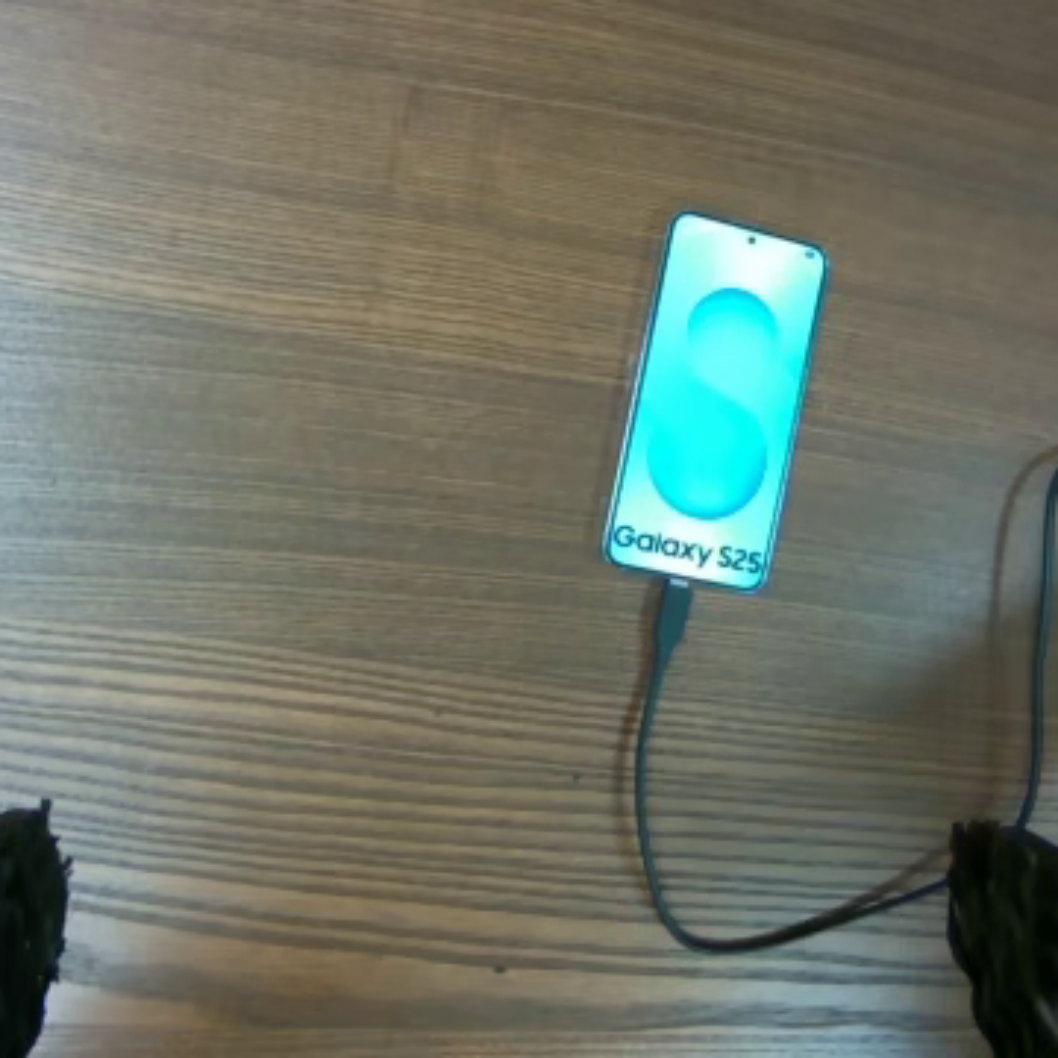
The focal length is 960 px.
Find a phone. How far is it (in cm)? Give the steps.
Pixel: (695, 504)
Endpoints: (681, 578), (753, 230)
Apparent size = √((753 − 681)² + (578 − 230)²) = 355 px
Actual size ≈ 14.5 cm
Distance from the camera = focal length × actual size / apparent size = 960 × 14.5 / 355 = 39.2 cm
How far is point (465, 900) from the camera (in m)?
0.385
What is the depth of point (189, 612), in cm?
36.0
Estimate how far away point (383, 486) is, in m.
0.372
